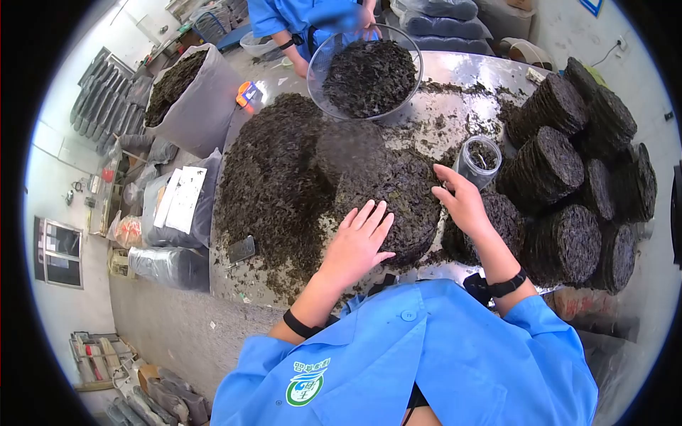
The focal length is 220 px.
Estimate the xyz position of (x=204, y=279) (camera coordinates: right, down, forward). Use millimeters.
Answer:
(-732, 319, 836)

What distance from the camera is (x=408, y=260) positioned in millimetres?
492

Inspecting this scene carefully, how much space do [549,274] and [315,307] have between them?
0.599 metres

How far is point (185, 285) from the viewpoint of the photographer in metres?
0.738

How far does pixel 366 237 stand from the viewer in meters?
0.348

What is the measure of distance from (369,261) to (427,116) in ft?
2.174

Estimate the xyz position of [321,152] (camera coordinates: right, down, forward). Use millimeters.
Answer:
(-104, -184, 632)

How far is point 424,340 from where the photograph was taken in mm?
209

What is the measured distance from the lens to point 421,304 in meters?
0.280

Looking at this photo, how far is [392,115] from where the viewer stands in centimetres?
78.6

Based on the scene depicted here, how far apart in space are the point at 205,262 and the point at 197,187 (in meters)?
0.360

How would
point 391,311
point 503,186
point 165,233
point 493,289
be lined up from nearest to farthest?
point 391,311 < point 493,289 < point 503,186 < point 165,233

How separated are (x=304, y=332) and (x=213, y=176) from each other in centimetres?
91.9

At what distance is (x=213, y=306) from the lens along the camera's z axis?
4.886 feet

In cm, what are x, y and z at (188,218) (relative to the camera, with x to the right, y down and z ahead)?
(-74.6, 2.3, 76.0)

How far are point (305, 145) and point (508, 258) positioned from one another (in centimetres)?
76.2

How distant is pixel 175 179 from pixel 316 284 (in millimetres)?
996

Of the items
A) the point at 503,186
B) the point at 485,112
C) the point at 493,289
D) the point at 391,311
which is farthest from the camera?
the point at 485,112

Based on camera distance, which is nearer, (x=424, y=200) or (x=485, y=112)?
(x=424, y=200)

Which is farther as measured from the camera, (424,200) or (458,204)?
(424,200)

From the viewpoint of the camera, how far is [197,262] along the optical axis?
812mm

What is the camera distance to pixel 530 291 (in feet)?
0.824

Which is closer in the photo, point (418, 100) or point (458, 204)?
point (458, 204)
